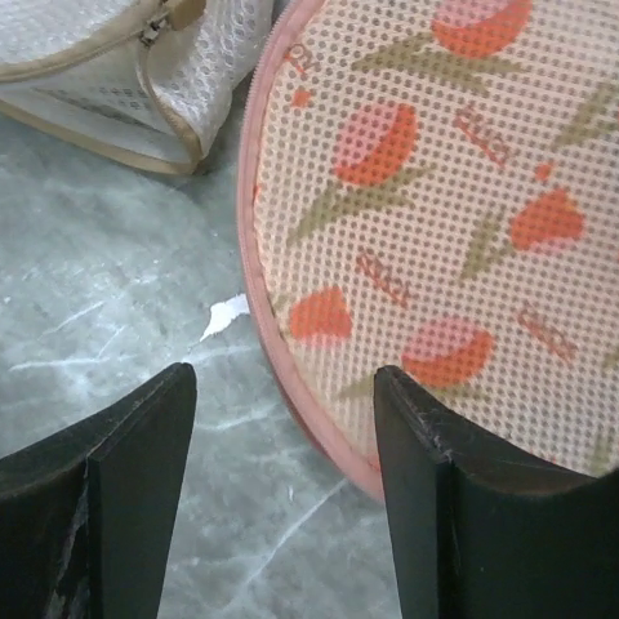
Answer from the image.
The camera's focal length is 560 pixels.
Determine the left-right offset of the laundry bag at [539, 187] from the fingertips. Round it. Spell it out. right: eight centimetres
how far is the laundry bag at [539, 187] in front of gripper along the direction its pointing
Round it. Spell it out. six centimetres
